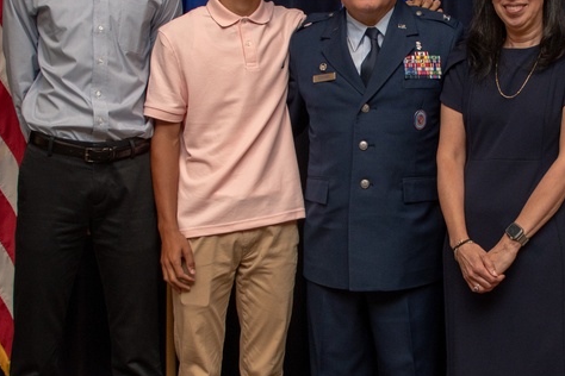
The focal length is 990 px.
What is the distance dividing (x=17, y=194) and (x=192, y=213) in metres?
0.65

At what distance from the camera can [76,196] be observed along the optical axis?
2715mm

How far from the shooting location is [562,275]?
244 centimetres

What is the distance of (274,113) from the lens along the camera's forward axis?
273 cm

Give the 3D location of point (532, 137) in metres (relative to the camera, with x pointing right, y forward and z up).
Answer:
(0.62, 2.43, 0.13)

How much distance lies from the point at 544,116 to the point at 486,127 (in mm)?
146

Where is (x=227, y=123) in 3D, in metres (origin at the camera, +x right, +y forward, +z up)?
(-0.15, 2.69, 0.17)

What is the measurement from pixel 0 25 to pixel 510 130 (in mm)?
1637

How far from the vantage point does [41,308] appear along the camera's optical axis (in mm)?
2764

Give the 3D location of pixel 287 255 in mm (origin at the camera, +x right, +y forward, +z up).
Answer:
(16, 2777, -189)

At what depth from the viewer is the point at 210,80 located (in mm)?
2680

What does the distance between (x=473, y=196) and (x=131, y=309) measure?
1.00 metres

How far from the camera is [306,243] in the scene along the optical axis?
2716 mm

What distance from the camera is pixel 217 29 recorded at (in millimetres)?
2709

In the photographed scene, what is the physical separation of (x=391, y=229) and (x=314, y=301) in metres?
0.33

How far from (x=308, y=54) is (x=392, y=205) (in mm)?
481

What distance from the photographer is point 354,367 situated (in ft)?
8.99

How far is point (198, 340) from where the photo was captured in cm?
274
